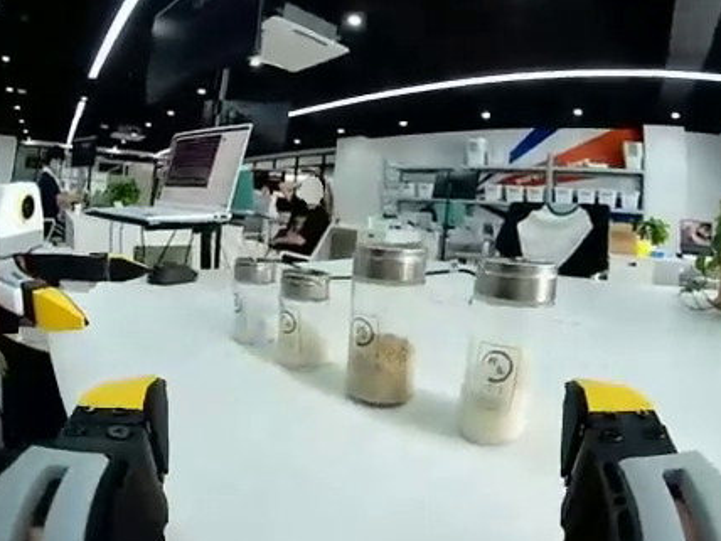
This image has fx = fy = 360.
Question: Which is longer, physically speaking: the lid located at (506, 280) or the seasoning bottle located at (389, 272)?
Answer: seasoning bottle

Question: Left or right: which way does the laptop located at (206, 159) travel to reach the lid located at (506, 280) in this shot?
Answer: right

Question: to bring the lid located at (506, 280) to the laptop located at (206, 159), closer to camera or farther from camera?
Answer: farther

Question: Considering the location of the laptop located at (206, 159), what displacement along the camera's left/right, up/down and forward/back would the seasoning bottle located at (389, 272) need to reach it? (Unit: millimeters) No need to be exact.
Answer: left: 449, up: 211 and forward: 653

Question: Answer down or up: on screen, which way is the lid located at (506, 280) from the laptop located at (206, 159)?
Answer: down

